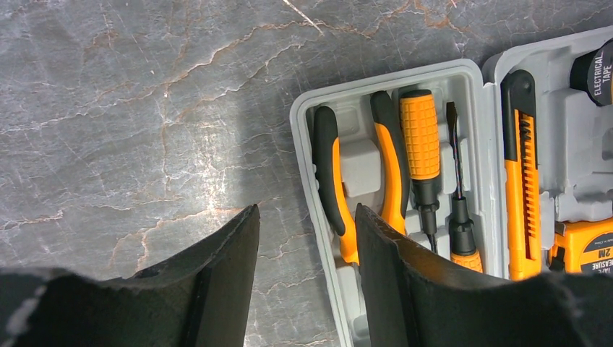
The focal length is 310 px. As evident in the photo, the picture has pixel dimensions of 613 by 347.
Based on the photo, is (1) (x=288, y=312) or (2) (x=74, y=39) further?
(1) (x=288, y=312)

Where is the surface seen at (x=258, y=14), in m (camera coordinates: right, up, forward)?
(-0.032, 0.095, 0.184)

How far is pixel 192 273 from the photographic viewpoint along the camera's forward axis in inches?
2.84

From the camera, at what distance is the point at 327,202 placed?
0.636ft

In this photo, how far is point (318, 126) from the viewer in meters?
0.185

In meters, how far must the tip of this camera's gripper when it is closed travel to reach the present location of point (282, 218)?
0.071

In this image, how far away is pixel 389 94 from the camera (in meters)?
0.201

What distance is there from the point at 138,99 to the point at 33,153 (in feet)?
0.228

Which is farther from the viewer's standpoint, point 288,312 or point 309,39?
point 288,312

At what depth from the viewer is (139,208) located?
7.89 inches

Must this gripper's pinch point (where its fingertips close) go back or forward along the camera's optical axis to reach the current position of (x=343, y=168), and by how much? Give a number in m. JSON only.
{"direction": "forward", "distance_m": 0.043}

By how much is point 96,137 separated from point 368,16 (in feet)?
0.595

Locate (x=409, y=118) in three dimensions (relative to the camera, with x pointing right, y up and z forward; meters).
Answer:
(0.060, 0.035, 0.191)

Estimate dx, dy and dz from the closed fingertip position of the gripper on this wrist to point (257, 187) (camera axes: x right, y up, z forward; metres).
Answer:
(-0.034, 0.010, 0.059)

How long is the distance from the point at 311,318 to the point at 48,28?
0.814ft

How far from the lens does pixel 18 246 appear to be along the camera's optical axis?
7.66 inches

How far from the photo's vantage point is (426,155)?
0.196m

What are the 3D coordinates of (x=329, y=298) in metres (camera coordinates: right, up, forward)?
(0.013, -0.094, 0.237)

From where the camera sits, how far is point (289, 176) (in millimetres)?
210

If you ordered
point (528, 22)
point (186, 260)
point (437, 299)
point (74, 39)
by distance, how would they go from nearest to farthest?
point (437, 299), point (186, 260), point (74, 39), point (528, 22)

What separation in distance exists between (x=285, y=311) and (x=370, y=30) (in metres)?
0.205

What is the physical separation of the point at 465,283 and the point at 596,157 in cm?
24.9

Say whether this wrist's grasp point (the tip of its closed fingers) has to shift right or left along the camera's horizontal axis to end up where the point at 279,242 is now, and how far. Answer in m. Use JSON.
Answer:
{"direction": "left", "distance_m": 0.021}

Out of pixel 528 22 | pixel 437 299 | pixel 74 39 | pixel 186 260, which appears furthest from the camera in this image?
pixel 528 22

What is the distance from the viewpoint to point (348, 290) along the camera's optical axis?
0.231 m

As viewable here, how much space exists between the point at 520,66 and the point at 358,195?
0.142m
